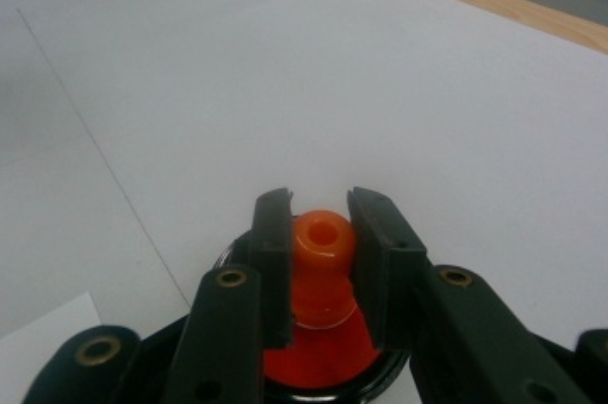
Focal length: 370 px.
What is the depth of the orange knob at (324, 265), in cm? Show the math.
Real size ~ 3.1 cm
Edge pixels: (324, 211), (324, 328)
Apparent size = 328 - 211 = 117 px
Depth = focal length * real size / apparent size = 370 * 3.1 / 117 = 9.8 cm
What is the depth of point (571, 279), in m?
0.137
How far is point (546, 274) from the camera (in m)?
0.139
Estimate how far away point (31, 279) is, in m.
0.141
